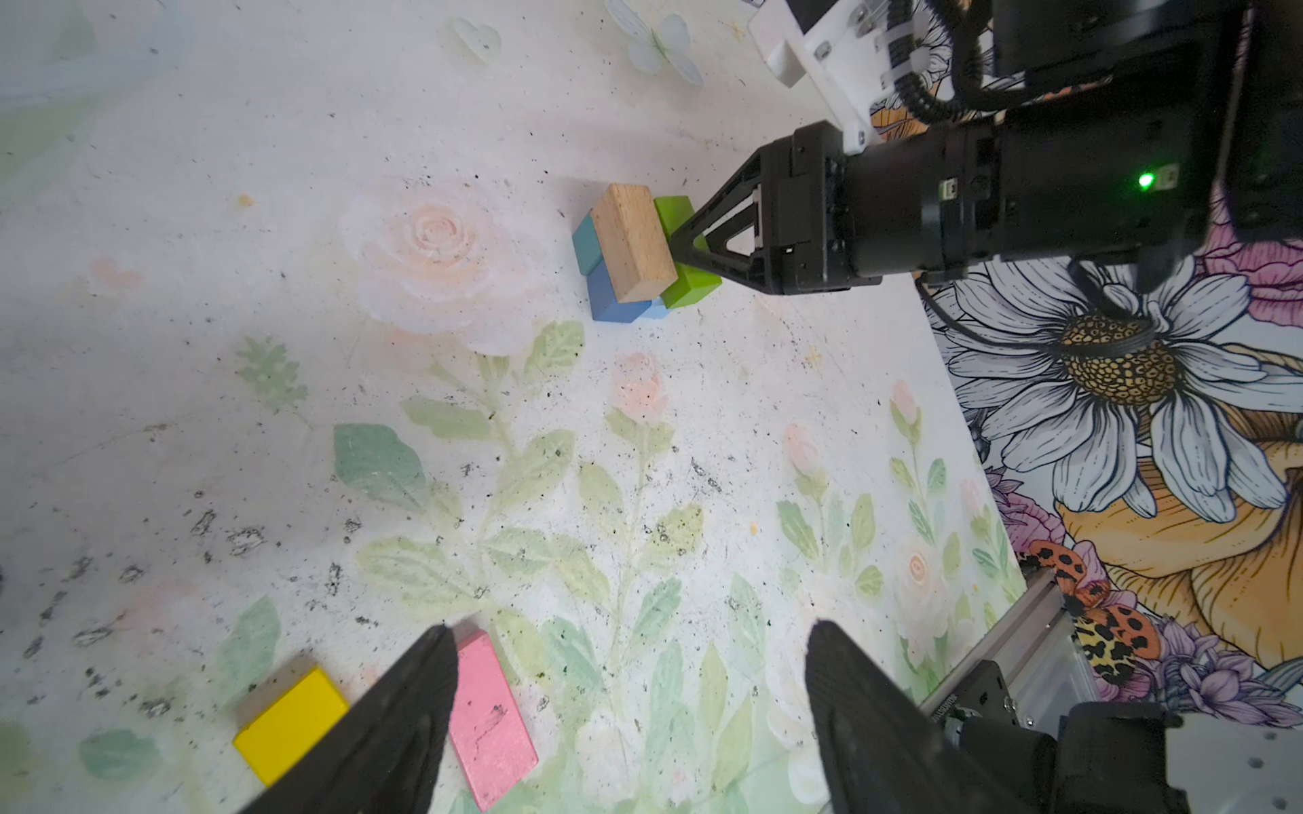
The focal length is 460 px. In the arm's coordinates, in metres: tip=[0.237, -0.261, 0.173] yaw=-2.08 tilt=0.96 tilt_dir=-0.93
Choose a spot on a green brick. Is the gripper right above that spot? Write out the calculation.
Green brick: pixel (685, 292)
Going straight down, the gripper lands at: (462, 617)
Gap right in the image ≈ 0.100 m
Gap up in the image ≈ 0.174 m
Image right, in the arm's axes = (cos(yaw), sin(yaw)) = (cos(-2.08), sin(-2.08)) = (-0.487, -0.873)
Image up, in the arm's axes = (-sin(yaw), cos(yaw)) = (0.873, -0.487)
Move = gap right × image right + gap up × image up = 0.100 × (-0.487, -0.873) + 0.174 × (0.873, -0.487) = (0.103, -0.172) m
New position = tip + move = (0.237, -0.261) + (0.103, -0.172) = (0.340, -0.433) m
Distance to move = √(0.103² + (-0.172)²) = 0.200 m
Lined up (within 0.02 m)? 0.200 ≥ 0.02, so no
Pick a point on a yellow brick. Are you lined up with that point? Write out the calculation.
Yellow brick: pixel (296, 722)
Going straight down, the gripper lands at: (462, 617)
Gap right in the image ≈ -0.059 m
Gap up in the image ≈ -0.030 m
Image right, in the arm's axes = (cos(yaw), sin(yaw)) = (cos(-2.08), sin(-2.08)) = (-0.487, -0.873)
Image up, in the arm's axes = (-sin(yaw), cos(yaw)) = (0.873, -0.487)
Move = gap right × image right + gap up × image up = -0.059 × (-0.487, -0.873) + (-0.030) × (0.873, -0.487) = (0.003, 0.066) m
New position = tip + move = (0.237, -0.261) + (0.003, 0.066) = (0.240, -0.195) m
Distance to move = √(0.003² + 0.066²) = 0.066 m
Lined up (within 0.02 m)? 0.066 ≥ 0.02, so no
